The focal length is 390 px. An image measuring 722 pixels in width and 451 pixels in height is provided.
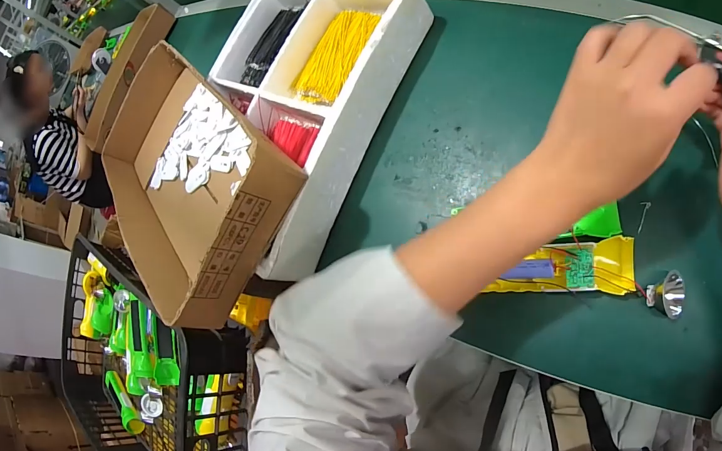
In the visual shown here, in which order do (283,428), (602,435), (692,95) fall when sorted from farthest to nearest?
(602,435)
(283,428)
(692,95)

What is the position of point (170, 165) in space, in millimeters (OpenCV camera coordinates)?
(-303, -85, 539)

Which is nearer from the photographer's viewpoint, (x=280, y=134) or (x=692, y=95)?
(x=692, y=95)

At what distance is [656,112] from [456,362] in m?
0.447

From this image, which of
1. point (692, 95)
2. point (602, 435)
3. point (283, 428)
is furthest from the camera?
point (602, 435)

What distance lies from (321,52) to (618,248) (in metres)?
0.428

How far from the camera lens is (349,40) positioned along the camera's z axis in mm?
456

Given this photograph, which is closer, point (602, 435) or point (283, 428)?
point (283, 428)

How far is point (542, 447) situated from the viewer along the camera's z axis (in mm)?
337

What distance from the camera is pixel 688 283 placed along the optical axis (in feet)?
0.830

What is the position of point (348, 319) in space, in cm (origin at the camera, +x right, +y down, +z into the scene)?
(-0.9, 6.0, 24.3)

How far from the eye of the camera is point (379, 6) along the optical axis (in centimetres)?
44.7

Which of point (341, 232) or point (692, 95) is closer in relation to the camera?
point (692, 95)

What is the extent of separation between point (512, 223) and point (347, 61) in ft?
1.089

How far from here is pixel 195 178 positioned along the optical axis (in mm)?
492

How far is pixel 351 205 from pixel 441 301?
240mm

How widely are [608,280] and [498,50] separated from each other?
28.1 cm

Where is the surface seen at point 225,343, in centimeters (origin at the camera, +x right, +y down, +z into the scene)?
(-18.7, 15.3, 47.3)

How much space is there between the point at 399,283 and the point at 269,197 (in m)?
0.185

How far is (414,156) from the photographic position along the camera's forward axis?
42.5cm

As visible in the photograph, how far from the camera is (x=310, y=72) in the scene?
0.484 meters

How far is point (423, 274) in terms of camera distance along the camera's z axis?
23.4cm

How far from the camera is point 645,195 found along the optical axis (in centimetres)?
28.8
